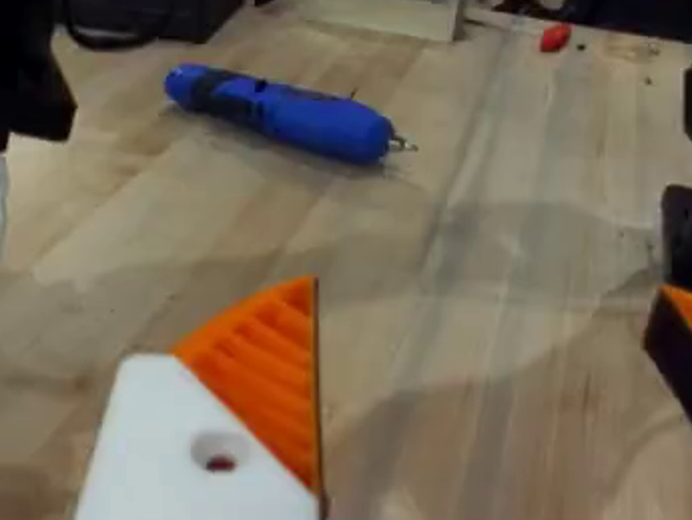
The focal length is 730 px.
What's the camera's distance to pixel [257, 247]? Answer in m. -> 0.489 m
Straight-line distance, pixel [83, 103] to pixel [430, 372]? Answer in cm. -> 41.5 cm
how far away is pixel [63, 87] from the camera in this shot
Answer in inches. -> 10.1 in
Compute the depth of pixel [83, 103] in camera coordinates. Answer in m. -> 0.640 m
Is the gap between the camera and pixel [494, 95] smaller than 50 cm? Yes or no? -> No
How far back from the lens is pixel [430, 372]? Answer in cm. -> 40.7 cm
